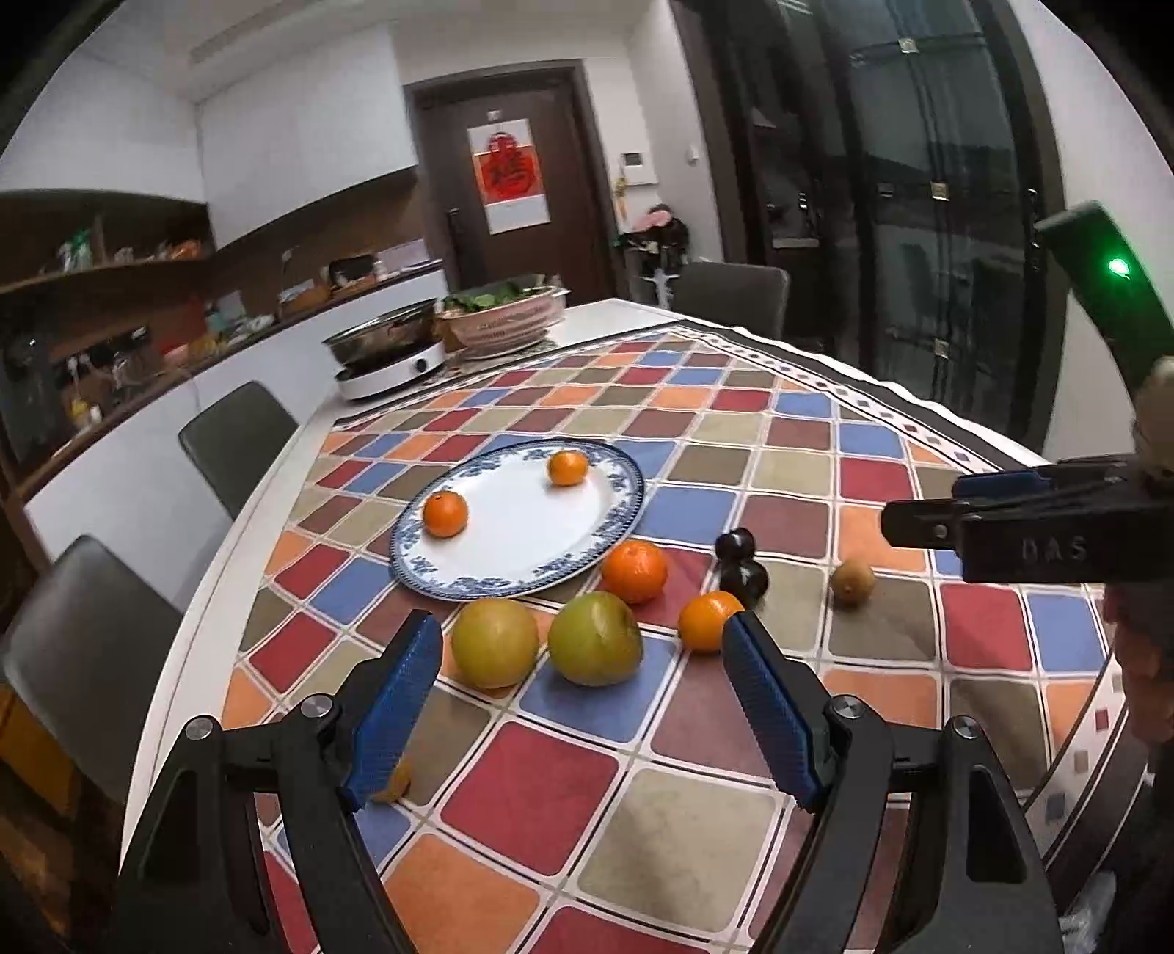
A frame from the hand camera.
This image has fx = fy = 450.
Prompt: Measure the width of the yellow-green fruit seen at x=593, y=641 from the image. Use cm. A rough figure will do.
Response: 5 cm

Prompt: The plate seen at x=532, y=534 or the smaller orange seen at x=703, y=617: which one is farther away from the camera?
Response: The plate is more distant.

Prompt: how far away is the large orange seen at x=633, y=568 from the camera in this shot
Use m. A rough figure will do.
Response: About 0.26 m from the camera.

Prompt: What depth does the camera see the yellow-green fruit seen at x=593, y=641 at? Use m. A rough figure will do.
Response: The yellow-green fruit seen at x=593, y=641 sits about 0.21 m away.

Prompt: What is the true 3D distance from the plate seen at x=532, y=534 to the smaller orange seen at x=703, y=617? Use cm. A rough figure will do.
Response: Roughly 16 cm in a straight line.

